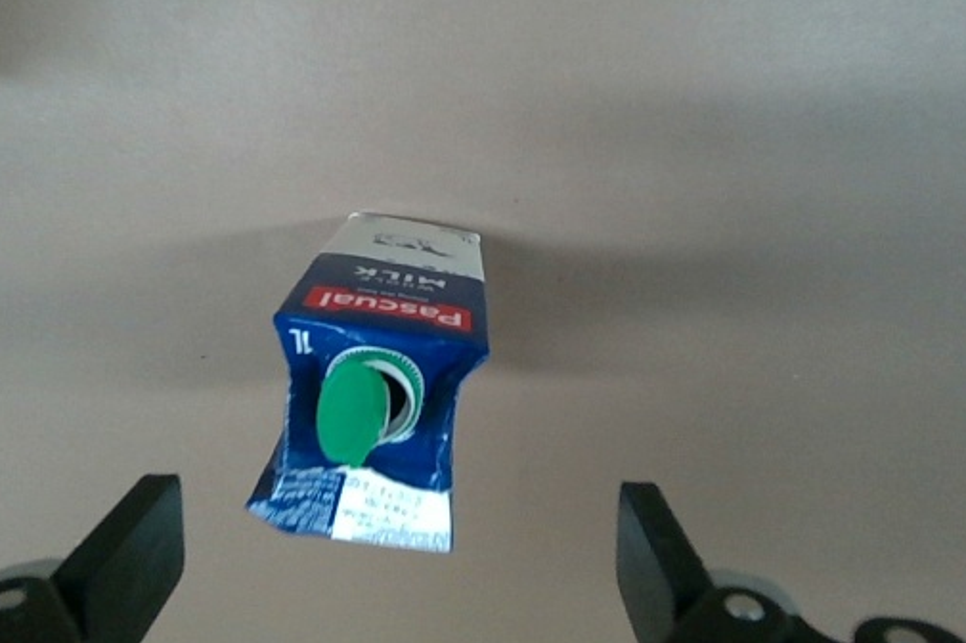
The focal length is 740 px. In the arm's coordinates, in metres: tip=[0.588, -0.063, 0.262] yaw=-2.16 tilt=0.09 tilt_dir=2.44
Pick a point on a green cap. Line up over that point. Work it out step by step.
Green cap: pixel (354, 404)
Going straight down, the gripper lands at: (417, 395)
Gap right in the image ~ -0.019 m
Gap up in the image ~ 0.002 m
Image right, in the arm's axes = (cos(yaw), sin(yaw)) = (cos(-2.16), sin(-2.16)) = (-0.556, -0.831)
Image up, in the arm's axes = (-sin(yaw), cos(yaw)) = (0.831, -0.556)
Move = gap right * image right + gap up * image up = -0.019 * (-0.556, -0.831) + 0.002 * (0.831, -0.556) = (0.012, 0.015) m
New position = tip + move = (0.588, -0.063) + (0.012, 0.015) = (0.600, -0.048) m
Distance to move = sqrt(0.012**2 + 0.015**2) = 0.019 m
Already lined up (within 0.02 m)? 0.019 < 0.02, so yes
